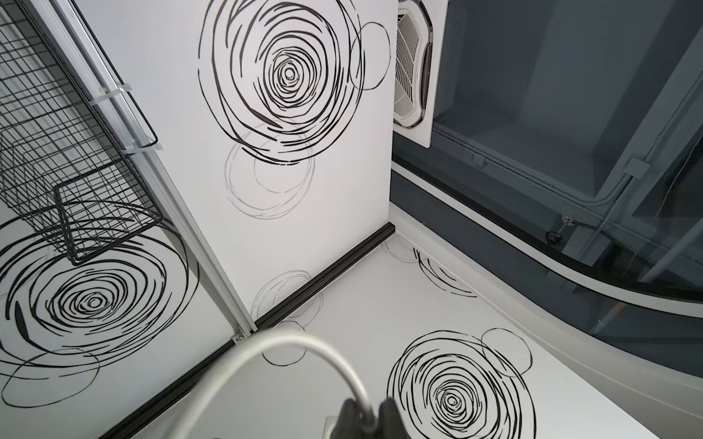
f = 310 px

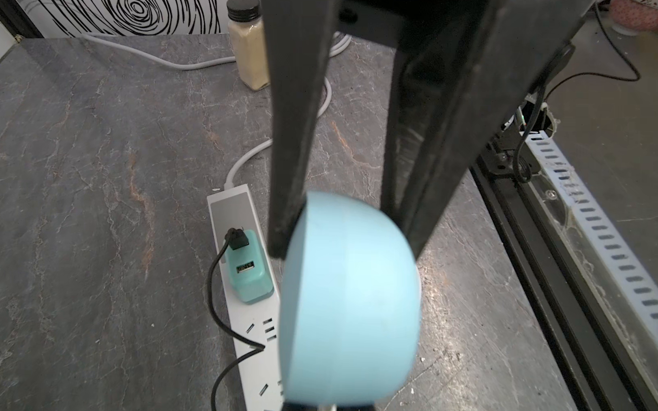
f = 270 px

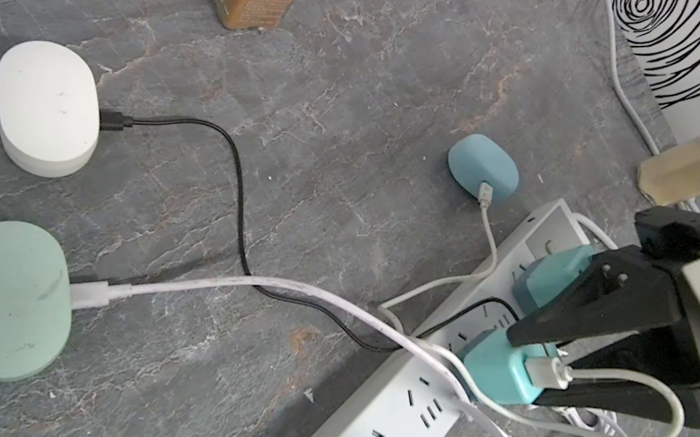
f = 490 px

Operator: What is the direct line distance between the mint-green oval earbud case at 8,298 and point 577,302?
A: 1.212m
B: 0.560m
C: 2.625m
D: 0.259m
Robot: D
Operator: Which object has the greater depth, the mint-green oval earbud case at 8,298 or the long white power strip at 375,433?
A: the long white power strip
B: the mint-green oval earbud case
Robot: A
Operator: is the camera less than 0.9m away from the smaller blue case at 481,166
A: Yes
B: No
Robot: A
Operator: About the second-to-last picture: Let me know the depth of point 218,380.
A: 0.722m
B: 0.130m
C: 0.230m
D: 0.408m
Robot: C
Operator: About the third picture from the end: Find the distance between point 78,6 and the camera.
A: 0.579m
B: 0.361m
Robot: B
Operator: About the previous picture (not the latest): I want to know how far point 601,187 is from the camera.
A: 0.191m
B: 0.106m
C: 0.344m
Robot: C
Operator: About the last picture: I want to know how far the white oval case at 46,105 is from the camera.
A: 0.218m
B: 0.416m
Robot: A
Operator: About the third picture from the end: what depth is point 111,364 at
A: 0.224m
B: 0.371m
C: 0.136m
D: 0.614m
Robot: D
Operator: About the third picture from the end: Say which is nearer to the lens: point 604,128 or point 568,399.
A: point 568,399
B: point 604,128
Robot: A
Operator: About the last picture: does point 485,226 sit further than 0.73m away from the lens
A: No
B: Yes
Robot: A
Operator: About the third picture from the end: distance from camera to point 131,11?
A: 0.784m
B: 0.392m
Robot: B
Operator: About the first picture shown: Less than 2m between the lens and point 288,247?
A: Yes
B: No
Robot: A
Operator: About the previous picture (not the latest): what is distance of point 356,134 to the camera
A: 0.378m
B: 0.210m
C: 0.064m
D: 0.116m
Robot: A
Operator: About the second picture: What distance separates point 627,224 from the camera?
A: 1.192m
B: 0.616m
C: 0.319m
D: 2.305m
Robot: C
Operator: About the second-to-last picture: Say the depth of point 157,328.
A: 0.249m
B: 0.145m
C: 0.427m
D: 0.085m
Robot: A
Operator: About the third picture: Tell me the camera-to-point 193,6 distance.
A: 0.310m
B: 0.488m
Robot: A
